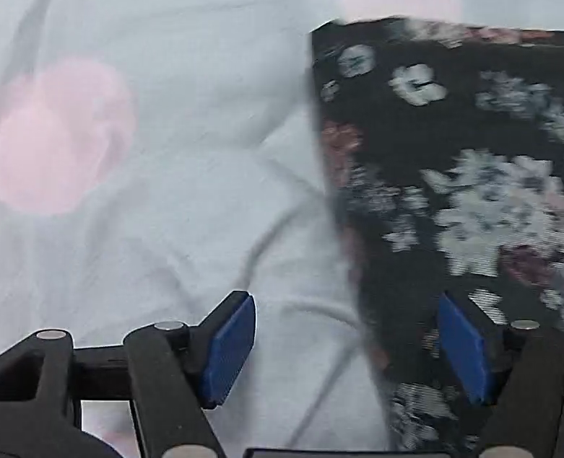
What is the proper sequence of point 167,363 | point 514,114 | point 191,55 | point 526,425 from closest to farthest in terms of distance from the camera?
point 526,425, point 167,363, point 514,114, point 191,55

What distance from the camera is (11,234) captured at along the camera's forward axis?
19.3 centimetres

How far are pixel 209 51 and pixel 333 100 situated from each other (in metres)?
0.065

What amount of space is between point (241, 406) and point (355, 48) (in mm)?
144

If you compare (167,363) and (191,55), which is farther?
(191,55)

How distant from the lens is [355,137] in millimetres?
196

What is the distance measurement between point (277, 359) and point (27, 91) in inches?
6.02

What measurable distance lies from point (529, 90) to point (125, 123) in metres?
0.165

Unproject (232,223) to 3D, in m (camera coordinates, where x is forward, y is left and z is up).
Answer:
(0.208, 0.019, 0.002)

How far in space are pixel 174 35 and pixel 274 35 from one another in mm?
46

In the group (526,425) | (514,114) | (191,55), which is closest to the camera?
(526,425)

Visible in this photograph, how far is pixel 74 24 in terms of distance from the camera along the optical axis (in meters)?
0.224

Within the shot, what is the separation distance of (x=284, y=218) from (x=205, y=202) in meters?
0.032

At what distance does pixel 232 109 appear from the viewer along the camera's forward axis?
0.223 metres

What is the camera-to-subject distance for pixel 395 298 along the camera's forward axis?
17.8 centimetres

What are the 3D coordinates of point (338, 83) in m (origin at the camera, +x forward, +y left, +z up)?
(0.205, -0.022, 0.057)

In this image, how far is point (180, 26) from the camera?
23.2cm

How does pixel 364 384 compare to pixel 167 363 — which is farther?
pixel 364 384

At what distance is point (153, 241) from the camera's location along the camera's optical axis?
0.660ft

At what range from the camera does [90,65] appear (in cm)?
21.9

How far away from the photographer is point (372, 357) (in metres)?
0.204

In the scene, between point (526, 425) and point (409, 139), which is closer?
point (526, 425)

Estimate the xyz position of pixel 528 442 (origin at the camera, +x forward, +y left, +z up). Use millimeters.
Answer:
(62, -32, -29)
